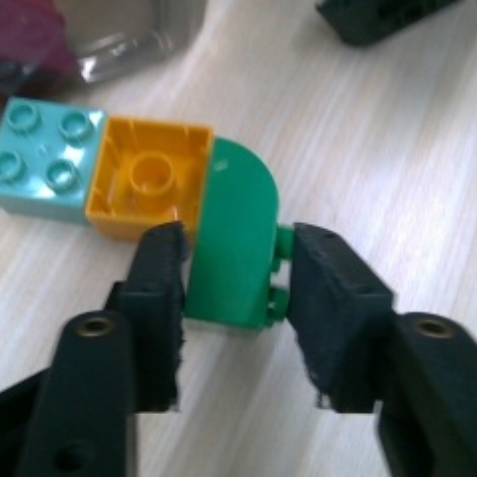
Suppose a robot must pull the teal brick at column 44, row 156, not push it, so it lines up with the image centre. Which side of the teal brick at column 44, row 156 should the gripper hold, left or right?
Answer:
right
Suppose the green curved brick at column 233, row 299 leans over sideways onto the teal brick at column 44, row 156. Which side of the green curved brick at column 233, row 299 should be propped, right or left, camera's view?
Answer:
left
